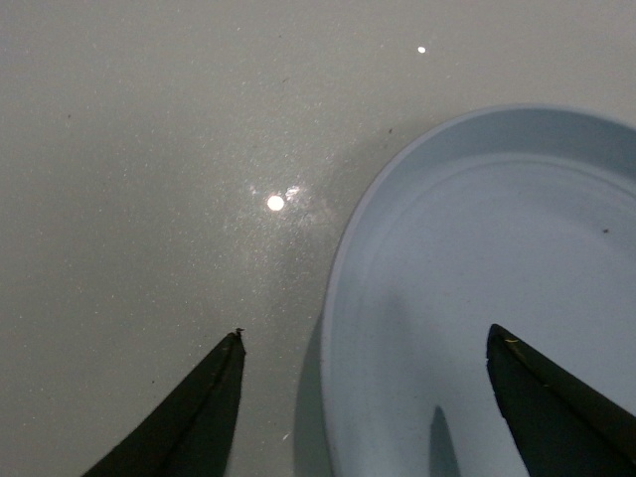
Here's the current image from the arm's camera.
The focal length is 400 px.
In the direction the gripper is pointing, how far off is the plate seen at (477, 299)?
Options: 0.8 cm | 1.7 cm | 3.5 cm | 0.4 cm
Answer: 3.5 cm
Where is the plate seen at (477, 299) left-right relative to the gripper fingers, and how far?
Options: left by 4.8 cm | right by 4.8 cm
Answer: right by 4.8 cm
